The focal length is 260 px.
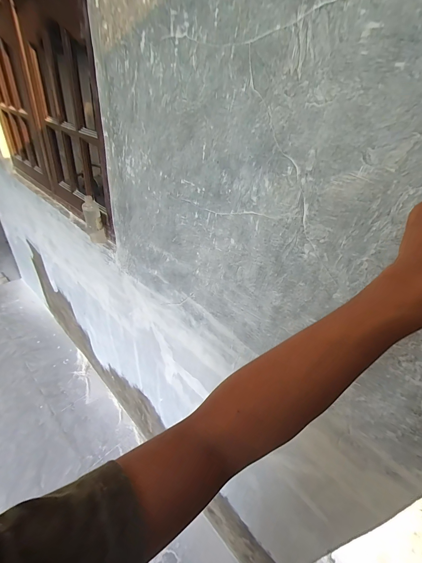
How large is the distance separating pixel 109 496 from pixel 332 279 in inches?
13.70

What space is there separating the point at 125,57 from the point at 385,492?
904 millimetres

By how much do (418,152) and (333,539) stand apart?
768 millimetres

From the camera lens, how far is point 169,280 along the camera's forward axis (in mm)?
672

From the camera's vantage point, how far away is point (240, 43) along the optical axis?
343 millimetres

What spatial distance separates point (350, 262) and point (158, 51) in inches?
18.26

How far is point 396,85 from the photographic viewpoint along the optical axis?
0.26 m

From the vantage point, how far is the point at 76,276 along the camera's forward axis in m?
1.24

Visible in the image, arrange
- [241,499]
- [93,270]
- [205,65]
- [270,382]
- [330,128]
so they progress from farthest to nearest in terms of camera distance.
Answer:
1. [93,270]
2. [241,499]
3. [205,65]
4. [330,128]
5. [270,382]

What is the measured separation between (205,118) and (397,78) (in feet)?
0.87

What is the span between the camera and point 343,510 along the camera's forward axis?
523mm

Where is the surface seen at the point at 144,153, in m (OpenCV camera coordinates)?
(-0.143, -0.276, 0.561)

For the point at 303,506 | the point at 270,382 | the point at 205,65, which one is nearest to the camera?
the point at 270,382

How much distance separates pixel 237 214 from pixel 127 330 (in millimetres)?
748

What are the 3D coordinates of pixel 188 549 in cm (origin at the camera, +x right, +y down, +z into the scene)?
(-9.5, 112.1, 108.8)

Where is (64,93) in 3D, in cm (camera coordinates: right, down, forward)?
(-45.8, -59.0, 81.3)

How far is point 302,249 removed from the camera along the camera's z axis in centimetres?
38.8

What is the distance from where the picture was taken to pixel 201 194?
1.609 ft

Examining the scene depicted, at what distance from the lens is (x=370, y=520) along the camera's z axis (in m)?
0.48

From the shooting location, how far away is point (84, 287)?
123.1 cm

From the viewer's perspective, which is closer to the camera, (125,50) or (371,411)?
(371,411)

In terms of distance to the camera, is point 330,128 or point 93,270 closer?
point 330,128
